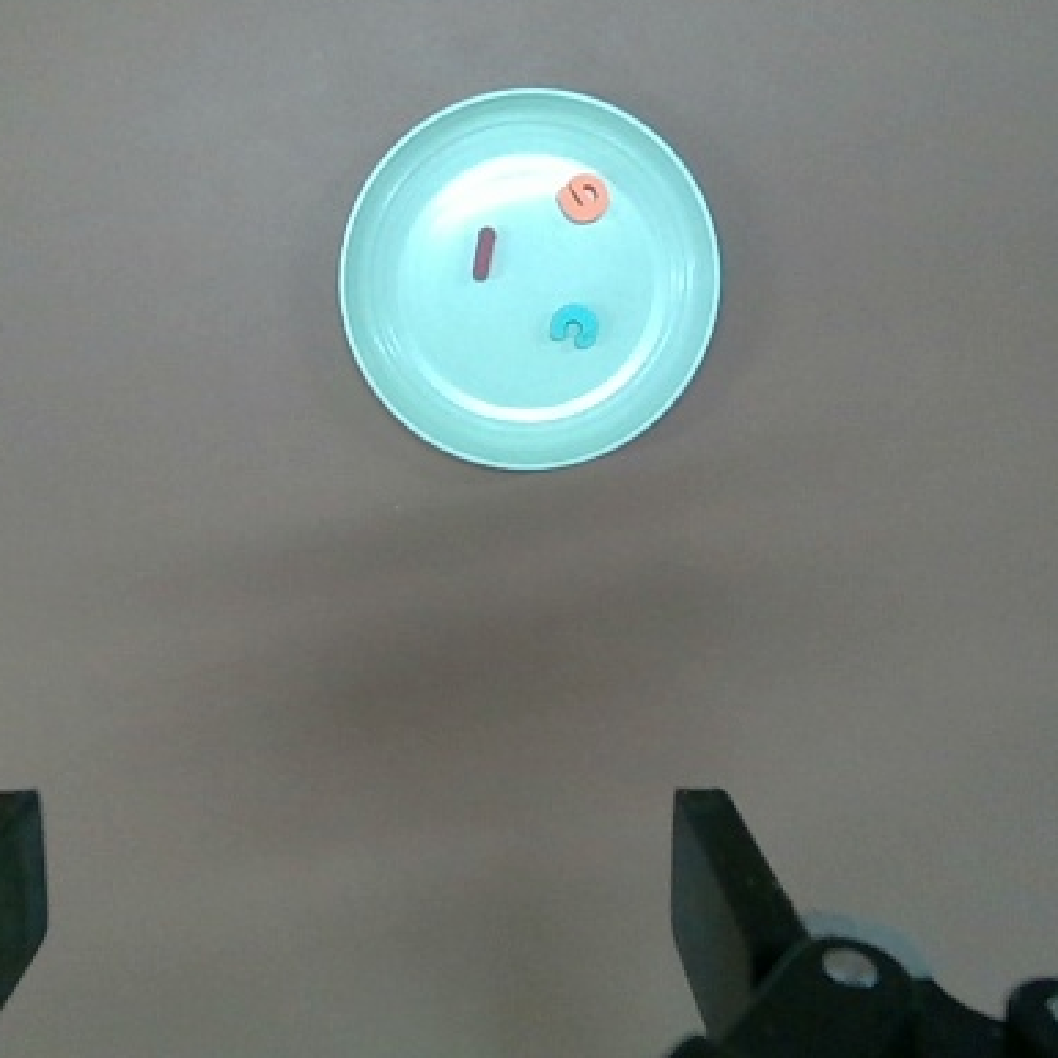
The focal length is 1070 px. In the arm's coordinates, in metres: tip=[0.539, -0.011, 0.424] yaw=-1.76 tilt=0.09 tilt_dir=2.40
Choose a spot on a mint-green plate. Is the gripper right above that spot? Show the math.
Mint-green plate: pixel (526, 369)
Spot straight below the gripper: (446, 398)
Error right in the image ≈ 0.043 m
Error up in the image ≈ 0.014 m
Image right, in the arm's axes = (cos(yaw), sin(yaw)) = (cos(-1.76), sin(-1.76)) = (-0.188, -0.982)
Image up, in the arm's axes = (-sin(yaw), cos(yaw)) = (0.982, -0.188)
Move = error right × image right + error up × image up = 0.043 × (-0.188, -0.982) + 0.014 × (0.982, -0.188) = (0.006, -0.045) m
New position = tip + move = (0.539, -0.011) + (0.006, -0.045) = (0.545, -0.056) m
Length of the move = √(0.006² + (-0.045)²) = 0.045 m
Lined up (within 0.02 m)? 0.045 ≥ 0.02, so no
